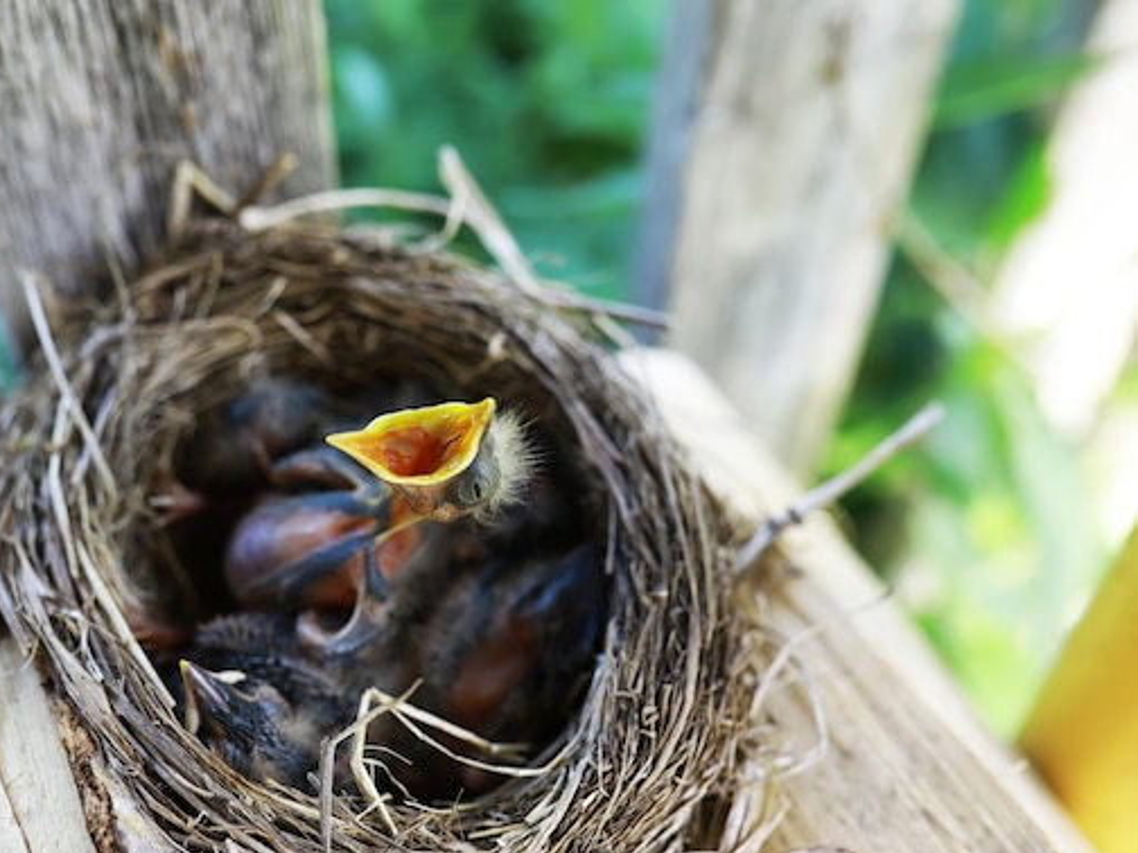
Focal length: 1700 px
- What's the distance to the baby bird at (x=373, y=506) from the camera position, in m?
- It's about 0.24 m away.
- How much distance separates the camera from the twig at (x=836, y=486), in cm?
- Estimated at 23 cm.
